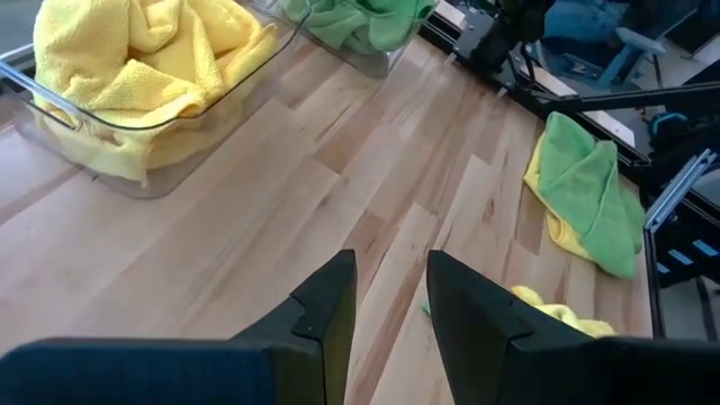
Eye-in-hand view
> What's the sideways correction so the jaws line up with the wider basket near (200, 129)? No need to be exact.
left by 15cm
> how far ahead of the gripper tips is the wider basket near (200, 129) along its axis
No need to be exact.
around 22cm
